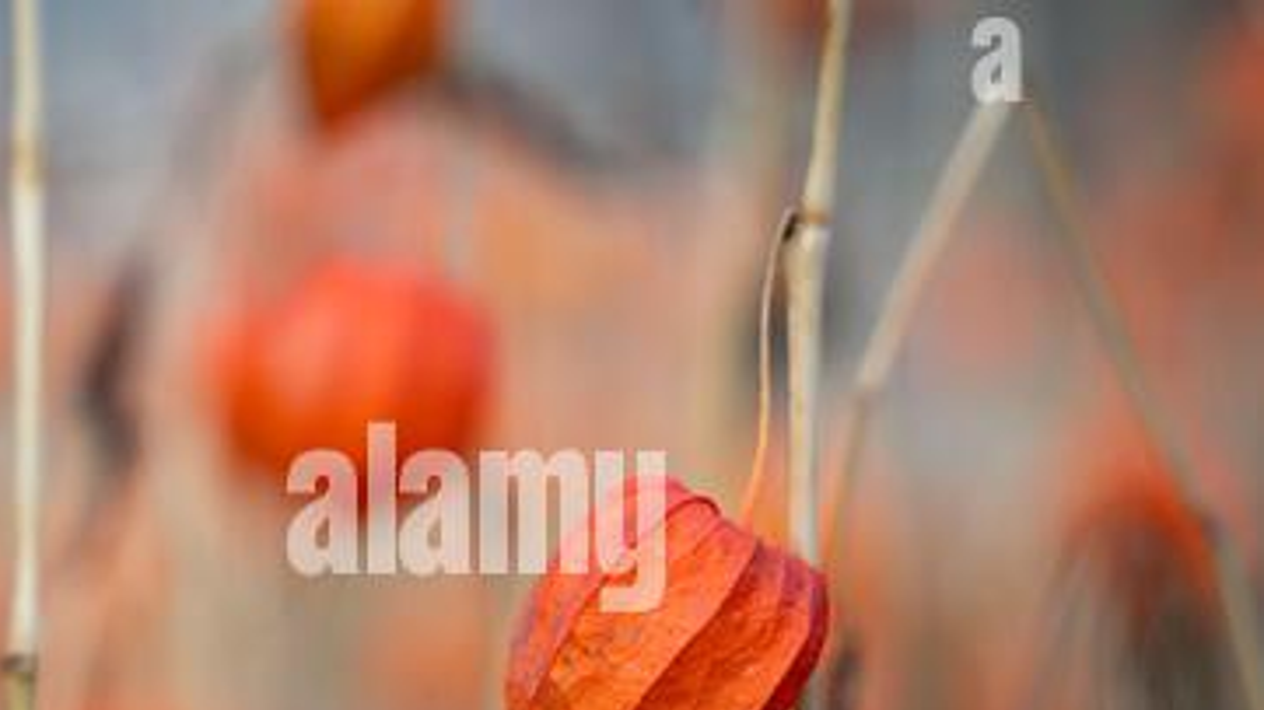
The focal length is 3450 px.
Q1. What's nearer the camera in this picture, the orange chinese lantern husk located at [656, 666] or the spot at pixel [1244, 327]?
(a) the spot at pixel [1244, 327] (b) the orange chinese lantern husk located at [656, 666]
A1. (b) the orange chinese lantern husk located at [656, 666]

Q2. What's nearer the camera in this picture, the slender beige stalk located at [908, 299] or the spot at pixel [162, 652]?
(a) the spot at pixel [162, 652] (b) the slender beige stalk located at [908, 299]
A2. (b) the slender beige stalk located at [908, 299]

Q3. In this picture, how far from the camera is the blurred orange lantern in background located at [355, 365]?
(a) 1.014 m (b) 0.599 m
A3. (b) 0.599 m

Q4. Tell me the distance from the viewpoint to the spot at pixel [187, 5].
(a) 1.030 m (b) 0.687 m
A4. (b) 0.687 m

